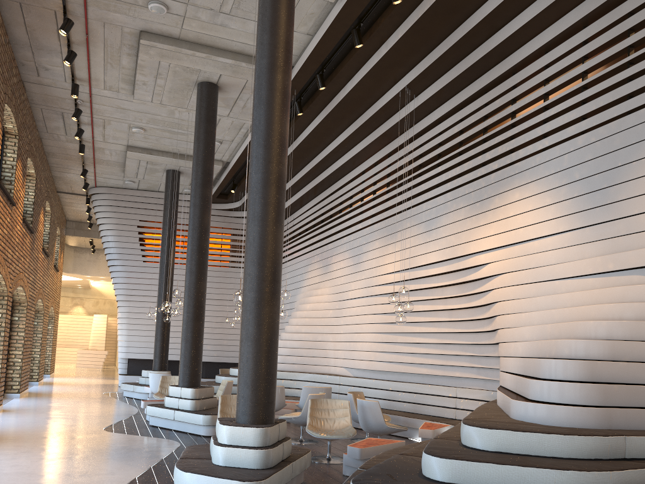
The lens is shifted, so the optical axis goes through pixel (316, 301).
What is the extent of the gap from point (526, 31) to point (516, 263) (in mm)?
2823

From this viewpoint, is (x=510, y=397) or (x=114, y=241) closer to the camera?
(x=510, y=397)

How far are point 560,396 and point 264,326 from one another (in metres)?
2.62

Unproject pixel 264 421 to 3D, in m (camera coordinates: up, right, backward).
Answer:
(-1.11, -0.48, -5.17)

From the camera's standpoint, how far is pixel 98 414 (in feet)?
34.9

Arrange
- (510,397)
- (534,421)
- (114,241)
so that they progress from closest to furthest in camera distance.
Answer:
(534,421)
(510,397)
(114,241)

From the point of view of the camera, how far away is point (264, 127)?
538 centimetres

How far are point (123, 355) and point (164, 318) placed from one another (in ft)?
16.2

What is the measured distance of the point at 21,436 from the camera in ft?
26.2

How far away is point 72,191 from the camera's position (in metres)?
17.8

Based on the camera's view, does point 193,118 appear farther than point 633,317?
Yes

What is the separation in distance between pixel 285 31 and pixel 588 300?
4093 millimetres

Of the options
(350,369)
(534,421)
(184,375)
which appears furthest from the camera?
(350,369)

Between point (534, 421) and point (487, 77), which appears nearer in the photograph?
point (534, 421)

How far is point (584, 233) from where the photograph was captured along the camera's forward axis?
6041mm

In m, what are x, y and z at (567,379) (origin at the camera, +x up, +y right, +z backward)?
(-0.64, 2.07, -4.58)

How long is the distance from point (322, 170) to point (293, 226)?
3598mm

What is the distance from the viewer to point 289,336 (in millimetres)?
13171

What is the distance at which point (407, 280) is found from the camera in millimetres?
9807

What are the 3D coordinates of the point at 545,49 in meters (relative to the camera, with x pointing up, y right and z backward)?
(3.11, 2.83, -6.84)

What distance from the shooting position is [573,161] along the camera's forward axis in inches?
245

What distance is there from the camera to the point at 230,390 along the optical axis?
10.6m

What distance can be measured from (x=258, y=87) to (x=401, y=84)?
13.4ft
